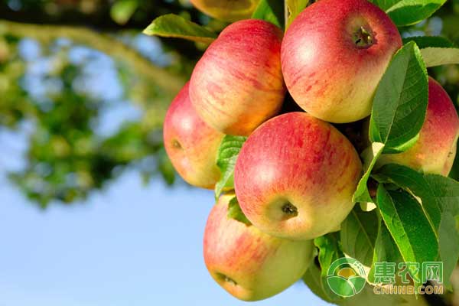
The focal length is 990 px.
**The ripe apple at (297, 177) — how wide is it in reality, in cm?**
Just about 7.1 cm.

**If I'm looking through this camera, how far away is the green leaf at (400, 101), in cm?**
About 54.9 cm from the camera.

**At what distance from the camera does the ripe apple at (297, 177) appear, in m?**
About 0.553 m.

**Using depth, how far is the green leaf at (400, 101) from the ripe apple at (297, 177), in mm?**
Roughly 71 mm.

